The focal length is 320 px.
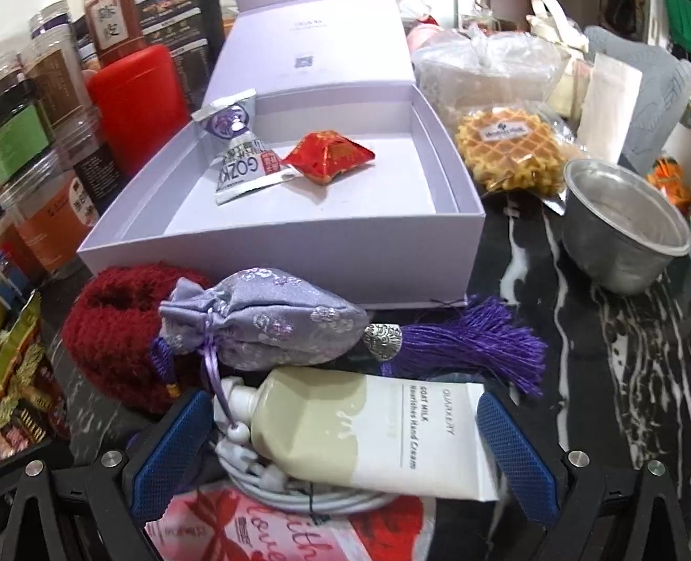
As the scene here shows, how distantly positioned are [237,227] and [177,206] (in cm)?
16.3

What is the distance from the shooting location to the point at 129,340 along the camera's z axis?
0.355 feet

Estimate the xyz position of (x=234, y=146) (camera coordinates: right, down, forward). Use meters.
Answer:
(-0.092, -0.111, 0.240)

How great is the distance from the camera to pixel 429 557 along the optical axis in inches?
3.33

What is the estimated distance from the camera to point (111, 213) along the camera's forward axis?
170 mm

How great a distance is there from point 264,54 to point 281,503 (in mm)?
396

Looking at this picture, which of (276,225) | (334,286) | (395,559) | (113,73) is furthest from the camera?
(113,73)

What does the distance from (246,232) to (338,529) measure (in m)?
0.123

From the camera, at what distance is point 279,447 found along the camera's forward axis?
0.288 feet

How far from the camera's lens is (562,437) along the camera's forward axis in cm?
10.7

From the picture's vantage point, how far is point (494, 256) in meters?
0.182

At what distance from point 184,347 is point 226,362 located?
0.051ft

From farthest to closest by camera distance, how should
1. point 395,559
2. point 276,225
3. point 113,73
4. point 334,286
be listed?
point 113,73 > point 334,286 > point 276,225 > point 395,559

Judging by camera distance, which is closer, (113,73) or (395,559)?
(395,559)

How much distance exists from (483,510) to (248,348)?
0.110m

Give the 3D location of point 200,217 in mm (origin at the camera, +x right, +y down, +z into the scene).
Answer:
(-116, -51, 237)

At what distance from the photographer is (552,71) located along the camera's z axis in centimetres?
20.4

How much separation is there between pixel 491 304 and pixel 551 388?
5.4cm

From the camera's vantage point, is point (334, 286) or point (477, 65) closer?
point (334, 286)

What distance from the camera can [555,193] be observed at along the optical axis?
0.648 feet

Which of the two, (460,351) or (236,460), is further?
(460,351)

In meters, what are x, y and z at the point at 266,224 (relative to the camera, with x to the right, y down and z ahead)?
(-0.032, -0.023, 0.129)

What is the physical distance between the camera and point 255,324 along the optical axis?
9.8 cm
